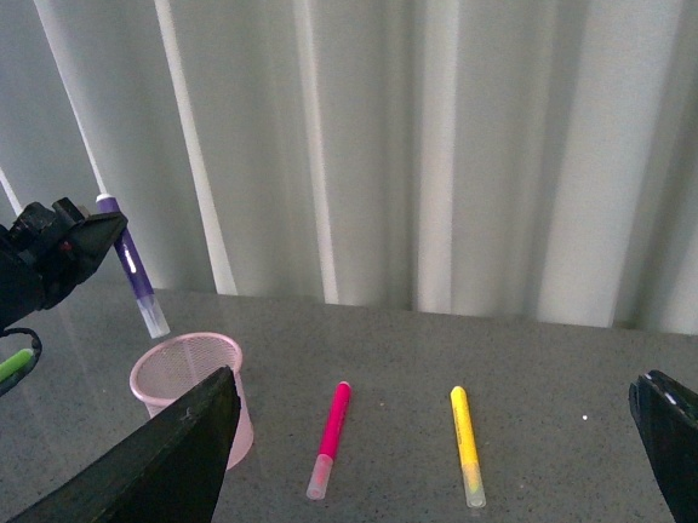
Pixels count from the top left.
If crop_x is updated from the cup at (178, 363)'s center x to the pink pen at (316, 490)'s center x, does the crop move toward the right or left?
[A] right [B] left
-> A
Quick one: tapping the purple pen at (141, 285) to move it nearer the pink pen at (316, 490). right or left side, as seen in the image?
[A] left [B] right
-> A
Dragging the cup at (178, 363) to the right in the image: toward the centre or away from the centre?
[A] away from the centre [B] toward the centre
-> B
